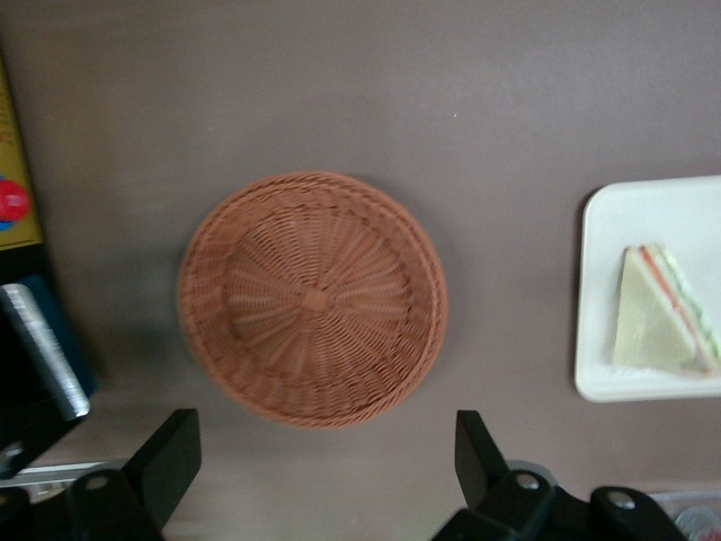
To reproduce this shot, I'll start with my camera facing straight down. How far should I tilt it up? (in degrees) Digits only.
15
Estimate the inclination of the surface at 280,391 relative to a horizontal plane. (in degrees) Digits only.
49
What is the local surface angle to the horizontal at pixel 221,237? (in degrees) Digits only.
57
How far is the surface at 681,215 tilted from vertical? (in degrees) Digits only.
90
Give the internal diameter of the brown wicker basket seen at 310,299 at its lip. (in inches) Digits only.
11
